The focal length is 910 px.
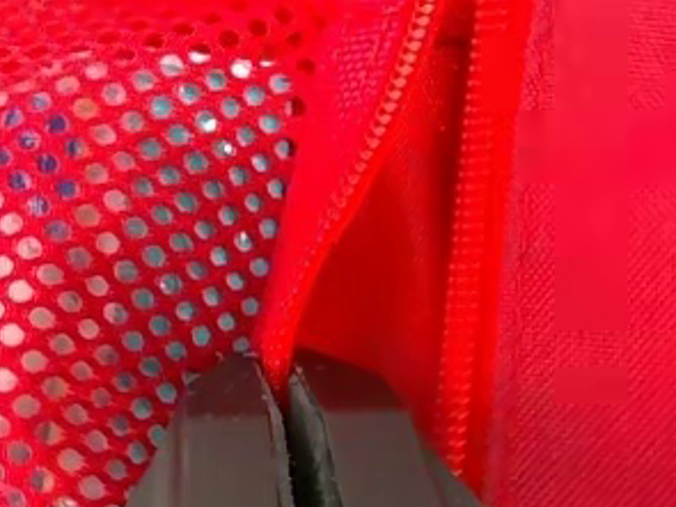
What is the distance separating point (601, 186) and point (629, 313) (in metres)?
0.01

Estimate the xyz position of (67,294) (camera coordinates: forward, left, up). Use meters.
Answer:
(0.100, 0.031, -0.005)

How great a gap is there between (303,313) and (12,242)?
0.04 m

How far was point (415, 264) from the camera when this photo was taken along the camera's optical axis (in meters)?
0.10

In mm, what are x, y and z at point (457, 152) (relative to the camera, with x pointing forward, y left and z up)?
(106, -13, 11)

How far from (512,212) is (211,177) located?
3.4 centimetres

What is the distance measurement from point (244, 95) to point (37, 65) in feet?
0.09

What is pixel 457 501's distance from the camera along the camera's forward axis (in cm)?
7.0

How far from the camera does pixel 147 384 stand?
9.9 centimetres

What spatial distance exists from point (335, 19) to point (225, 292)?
1.40 inches

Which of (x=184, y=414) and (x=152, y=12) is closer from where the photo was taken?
(x=184, y=414)

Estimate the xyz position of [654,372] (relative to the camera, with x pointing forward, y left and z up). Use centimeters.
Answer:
(10.2, -3.3, -1.3)

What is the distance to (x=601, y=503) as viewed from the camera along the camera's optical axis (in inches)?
3.81

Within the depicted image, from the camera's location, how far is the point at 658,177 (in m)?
0.11

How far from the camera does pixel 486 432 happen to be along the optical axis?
9.7cm

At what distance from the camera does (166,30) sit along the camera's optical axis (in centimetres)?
11.2

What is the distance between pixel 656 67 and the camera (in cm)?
11.3

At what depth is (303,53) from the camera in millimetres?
111

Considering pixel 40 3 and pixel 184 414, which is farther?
pixel 40 3

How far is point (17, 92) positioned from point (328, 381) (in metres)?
0.06
